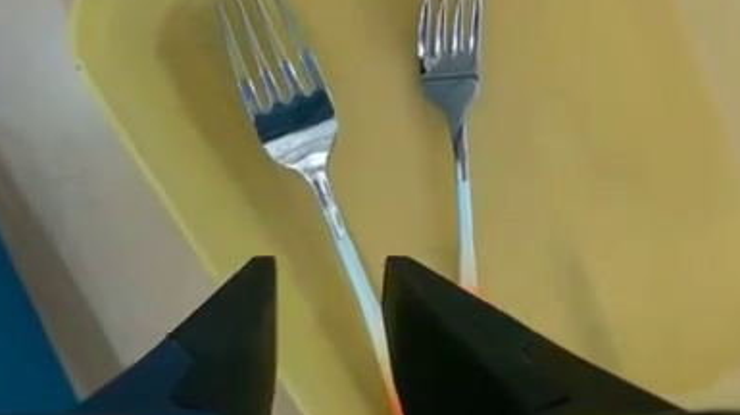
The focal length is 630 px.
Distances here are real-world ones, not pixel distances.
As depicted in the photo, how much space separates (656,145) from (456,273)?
87 millimetres

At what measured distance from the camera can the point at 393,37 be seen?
0.217 meters

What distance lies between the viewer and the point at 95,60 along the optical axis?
144mm

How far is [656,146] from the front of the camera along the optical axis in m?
0.246

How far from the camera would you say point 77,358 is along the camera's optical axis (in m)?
0.225

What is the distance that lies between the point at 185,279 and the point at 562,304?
145mm

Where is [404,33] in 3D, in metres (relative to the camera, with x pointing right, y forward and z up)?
(0.011, 0.218, 0.060)

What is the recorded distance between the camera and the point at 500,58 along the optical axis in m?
0.227

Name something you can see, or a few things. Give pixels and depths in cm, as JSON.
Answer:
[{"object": "yellow tray", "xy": [635, 129], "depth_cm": 24.3}]

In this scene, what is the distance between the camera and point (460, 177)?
0.764ft

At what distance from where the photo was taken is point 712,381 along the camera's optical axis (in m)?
0.274

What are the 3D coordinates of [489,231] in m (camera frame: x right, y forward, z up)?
(0.043, 0.242, -0.009)

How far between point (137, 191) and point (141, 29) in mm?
56

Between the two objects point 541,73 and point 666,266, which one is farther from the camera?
point 666,266

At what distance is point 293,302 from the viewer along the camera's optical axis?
0.233 meters

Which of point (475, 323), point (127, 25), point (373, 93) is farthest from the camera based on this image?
point (373, 93)

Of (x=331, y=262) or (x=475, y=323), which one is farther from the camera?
(x=331, y=262)

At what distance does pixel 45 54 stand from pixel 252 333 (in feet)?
0.554
